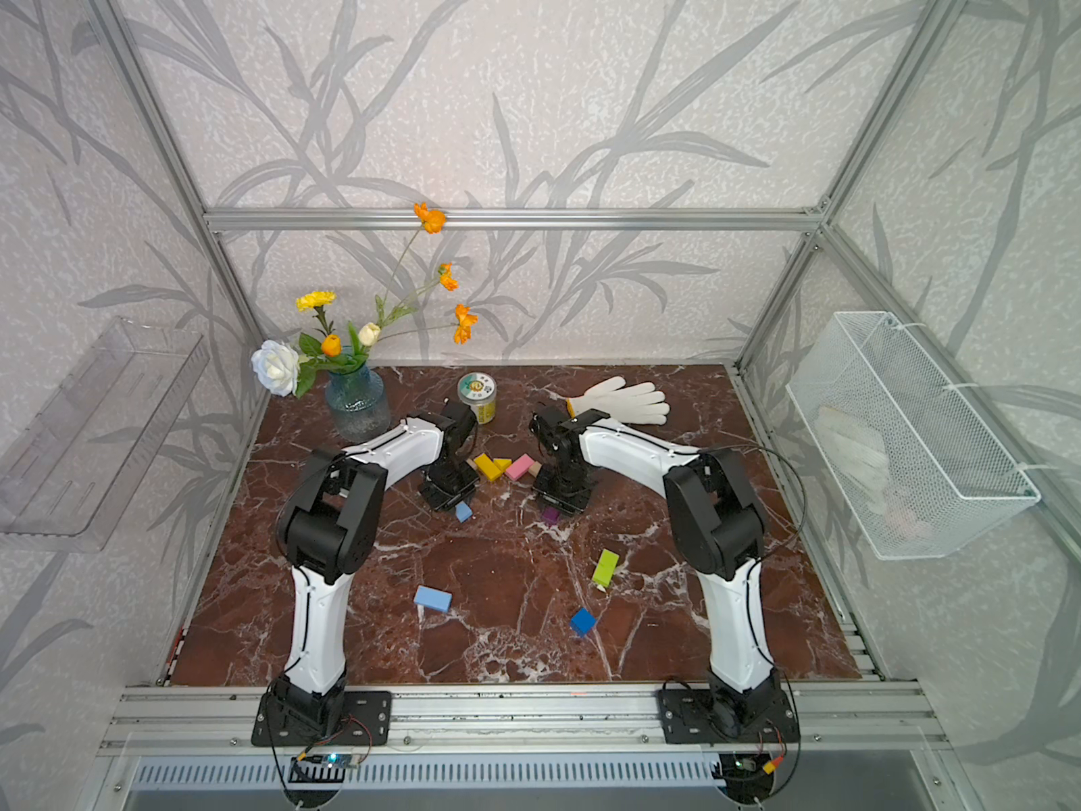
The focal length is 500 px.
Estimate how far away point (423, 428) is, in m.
0.719
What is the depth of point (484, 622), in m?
0.847
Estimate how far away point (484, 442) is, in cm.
108.9
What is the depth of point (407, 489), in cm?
100.9
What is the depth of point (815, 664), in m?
0.803
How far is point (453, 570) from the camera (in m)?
0.906
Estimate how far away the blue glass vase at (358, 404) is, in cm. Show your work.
Endpoints: (331, 411), (385, 398)
Physical size ≈ 11.2 cm
Size in pixels = √((385 - 331)² + (411 - 398)²) = 56 px
Depth = focal length × physical size / size in pixels = 500 × 11.2 / 56 = 100.0 cm
